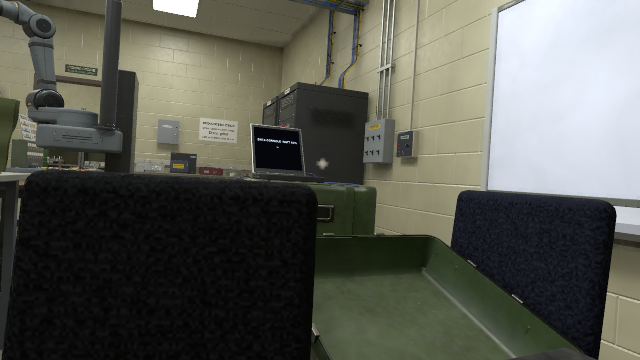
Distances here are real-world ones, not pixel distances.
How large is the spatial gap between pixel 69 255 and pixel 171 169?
5421 mm

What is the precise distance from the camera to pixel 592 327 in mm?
791

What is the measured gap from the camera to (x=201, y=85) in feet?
20.253

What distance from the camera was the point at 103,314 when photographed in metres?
0.527

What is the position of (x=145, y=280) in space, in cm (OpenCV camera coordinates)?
(-24.0, 13.8, 53.7)

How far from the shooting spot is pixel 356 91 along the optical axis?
3.569 meters

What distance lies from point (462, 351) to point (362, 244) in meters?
0.350

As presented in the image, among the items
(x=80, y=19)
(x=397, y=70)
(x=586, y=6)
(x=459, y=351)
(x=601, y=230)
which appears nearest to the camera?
(x=601, y=230)

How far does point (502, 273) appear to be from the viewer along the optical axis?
0.978m

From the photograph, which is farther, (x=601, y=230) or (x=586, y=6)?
(x=586, y=6)

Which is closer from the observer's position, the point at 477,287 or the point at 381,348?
the point at 381,348

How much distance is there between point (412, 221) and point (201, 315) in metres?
2.527

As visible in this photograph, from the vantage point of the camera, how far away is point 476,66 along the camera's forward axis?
2.384 m

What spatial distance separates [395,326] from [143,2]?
18.414ft

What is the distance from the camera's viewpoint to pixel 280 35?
606.6 centimetres

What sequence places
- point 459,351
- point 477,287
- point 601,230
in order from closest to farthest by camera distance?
point 601,230 < point 459,351 < point 477,287

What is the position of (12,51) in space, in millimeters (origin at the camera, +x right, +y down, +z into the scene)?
(-4159, -1738, 5277)

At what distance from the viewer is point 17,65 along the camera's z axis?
530.2cm

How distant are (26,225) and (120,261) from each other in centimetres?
13.3

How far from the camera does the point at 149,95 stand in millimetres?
5905

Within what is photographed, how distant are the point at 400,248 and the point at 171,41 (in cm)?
595.3

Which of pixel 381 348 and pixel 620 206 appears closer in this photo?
pixel 381 348

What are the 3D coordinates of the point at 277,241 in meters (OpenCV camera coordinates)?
(-0.061, 0.089, 0.562)
